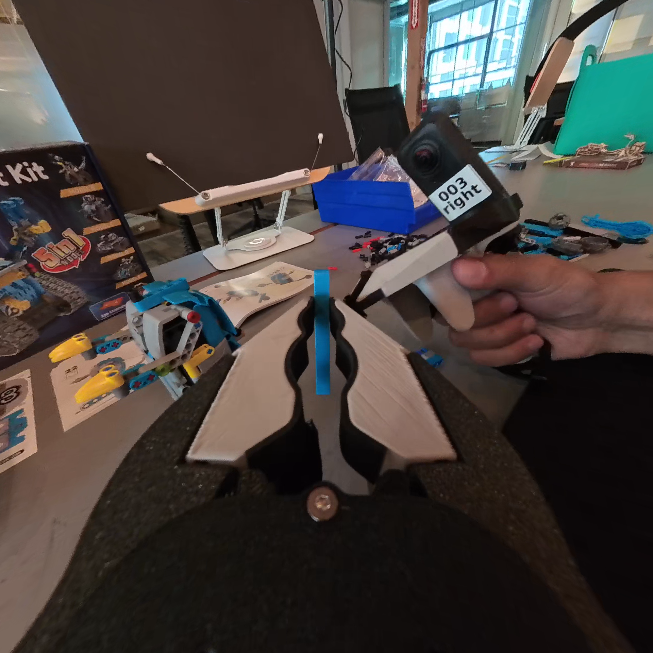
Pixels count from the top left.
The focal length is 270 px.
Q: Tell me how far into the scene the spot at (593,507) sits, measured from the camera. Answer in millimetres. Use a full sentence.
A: Along the camera's viewing axis, the spot at (593,507) is 146 millimetres out.
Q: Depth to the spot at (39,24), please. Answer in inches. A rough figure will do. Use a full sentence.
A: The depth of the spot at (39,24) is 14 inches.
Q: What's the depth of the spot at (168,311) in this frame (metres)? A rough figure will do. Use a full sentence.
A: Measured from the camera, the spot at (168,311) is 0.19 metres away.
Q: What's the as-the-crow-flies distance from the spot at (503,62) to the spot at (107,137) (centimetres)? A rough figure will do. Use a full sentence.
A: A straight line from the spot at (503,62) to the spot at (107,137) would be 738 centimetres long.
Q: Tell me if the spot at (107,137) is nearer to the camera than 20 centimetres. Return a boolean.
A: false
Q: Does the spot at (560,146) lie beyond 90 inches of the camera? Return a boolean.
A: false
